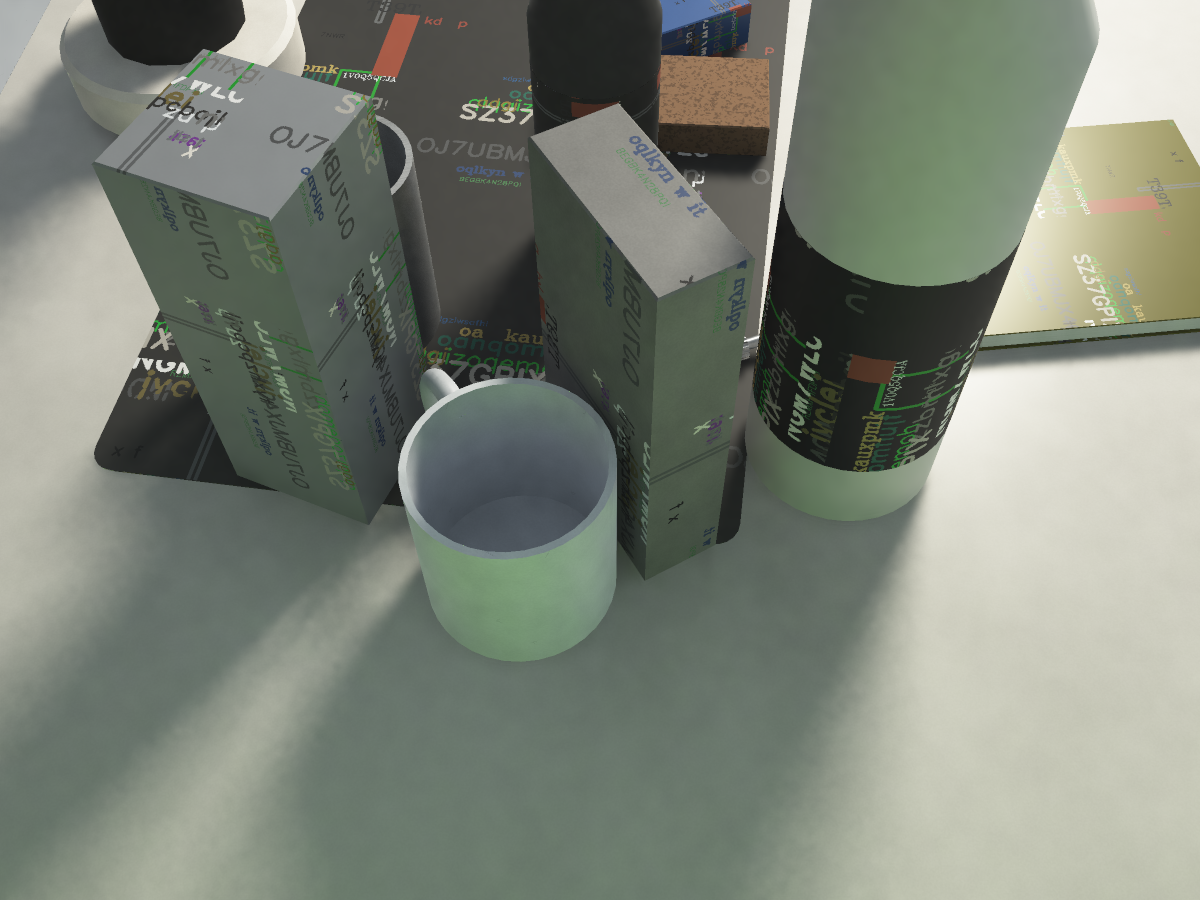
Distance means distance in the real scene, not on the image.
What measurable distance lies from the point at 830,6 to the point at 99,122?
0.48m

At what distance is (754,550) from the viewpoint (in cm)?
53.1

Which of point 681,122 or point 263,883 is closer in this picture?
point 263,883

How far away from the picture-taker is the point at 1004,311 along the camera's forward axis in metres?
0.59

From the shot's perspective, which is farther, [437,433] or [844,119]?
[437,433]

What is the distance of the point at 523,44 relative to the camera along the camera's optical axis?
734 millimetres

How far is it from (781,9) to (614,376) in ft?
1.36

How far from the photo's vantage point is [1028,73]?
1.132ft

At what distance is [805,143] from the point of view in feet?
1.31

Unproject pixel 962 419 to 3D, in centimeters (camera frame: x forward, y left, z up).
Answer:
(57.1, -17.3, 1.5)

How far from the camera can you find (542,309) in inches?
19.17

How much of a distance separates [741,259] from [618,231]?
41 millimetres

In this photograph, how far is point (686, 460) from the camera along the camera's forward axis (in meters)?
0.46

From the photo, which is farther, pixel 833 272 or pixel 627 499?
pixel 627 499

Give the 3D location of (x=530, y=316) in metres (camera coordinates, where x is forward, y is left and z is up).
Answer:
(0.609, 0.035, 0.068)

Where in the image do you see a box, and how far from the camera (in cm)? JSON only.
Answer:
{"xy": [642, 323], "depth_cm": 39.2}

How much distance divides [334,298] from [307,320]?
0.02 metres

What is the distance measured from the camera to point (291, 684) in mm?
497
